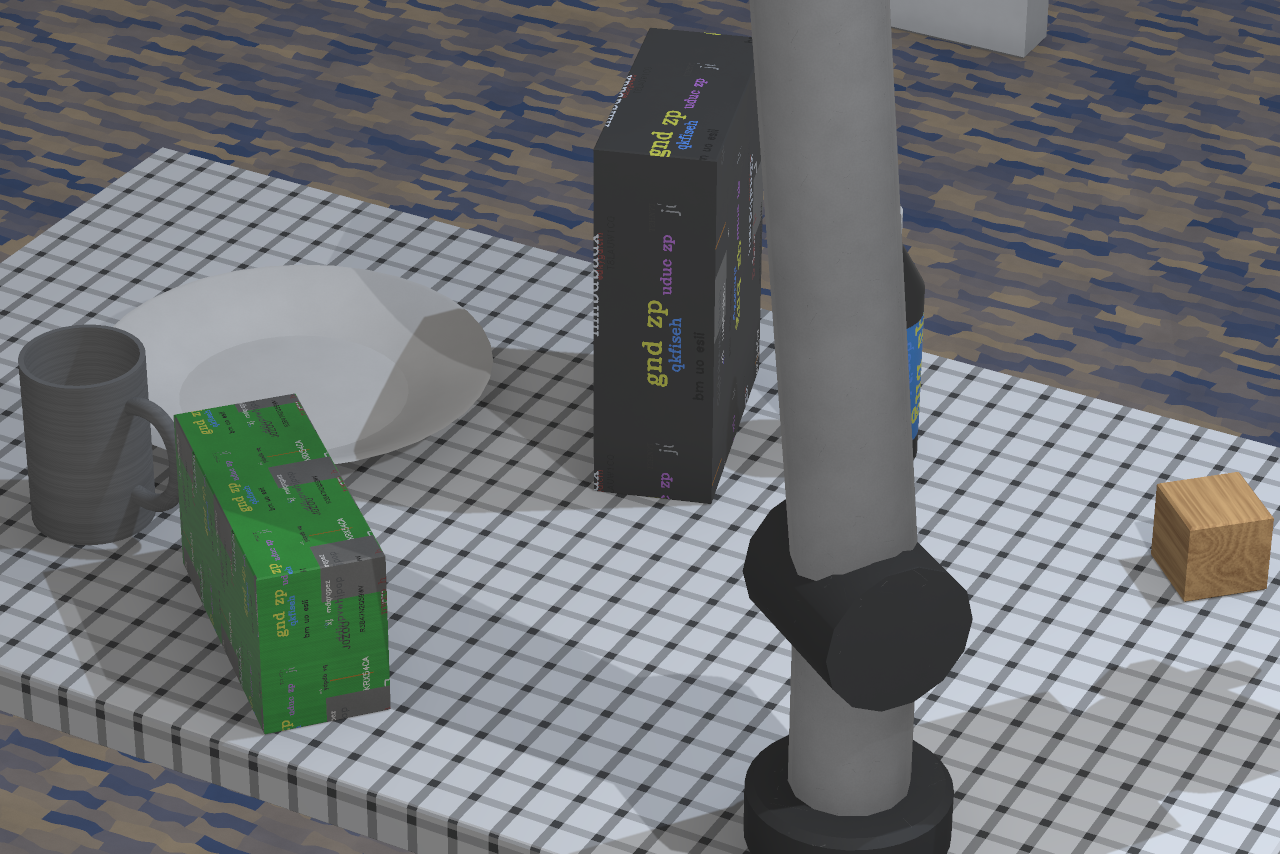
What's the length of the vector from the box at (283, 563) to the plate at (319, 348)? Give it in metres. 0.37 metres
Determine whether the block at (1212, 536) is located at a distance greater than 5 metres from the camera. No
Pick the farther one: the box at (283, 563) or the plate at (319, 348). The plate
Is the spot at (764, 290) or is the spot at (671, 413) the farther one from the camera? The spot at (764, 290)
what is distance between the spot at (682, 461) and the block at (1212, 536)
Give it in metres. 0.29 metres
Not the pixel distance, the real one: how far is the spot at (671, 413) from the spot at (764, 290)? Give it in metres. 1.64 metres
